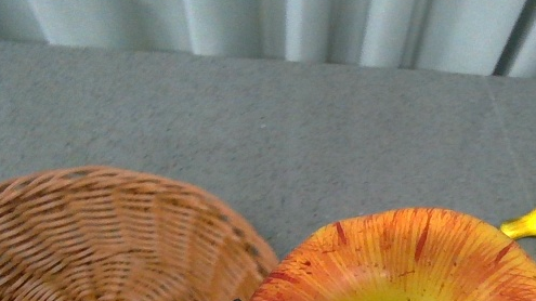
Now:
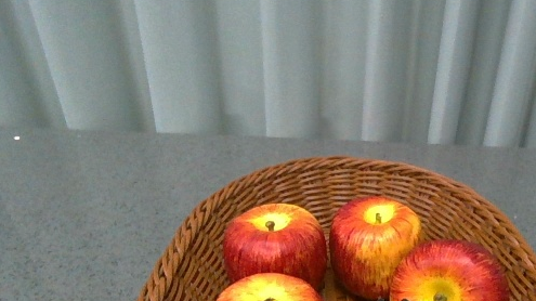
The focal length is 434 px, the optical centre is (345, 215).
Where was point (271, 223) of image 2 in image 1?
out of view
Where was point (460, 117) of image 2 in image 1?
[330, 25]
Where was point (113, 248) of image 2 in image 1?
out of view
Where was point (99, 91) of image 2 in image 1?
out of view
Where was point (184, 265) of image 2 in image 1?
out of view
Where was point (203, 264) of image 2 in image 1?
out of view
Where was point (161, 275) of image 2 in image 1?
out of view
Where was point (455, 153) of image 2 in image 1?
[316, 82]
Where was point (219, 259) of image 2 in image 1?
out of view
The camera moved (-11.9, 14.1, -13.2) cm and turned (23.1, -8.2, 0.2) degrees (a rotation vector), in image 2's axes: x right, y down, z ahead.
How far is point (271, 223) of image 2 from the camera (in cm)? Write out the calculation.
In image 1: out of view, so can't triangulate
Depth by eye ≈ 29.5 cm
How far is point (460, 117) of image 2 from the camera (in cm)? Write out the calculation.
In image 1: (330, 25)
Lens distortion: small
Without the rotation = (330, 25) rotated by (-23.1, 8.2, -0.2) degrees = (391, 211)
Parallax in y = 211 - 117 = 94 px
Pixels from centre = 211 - 215 = -4 px
Depth = (focal length · move down - pixels from centre · move ahead) / parallax = (434 · 14.1 - (-4) · (-13.2)) / 94 = (6119.4 - 52.8) / 94 = 6066.6 / 94 = 64.5 cm
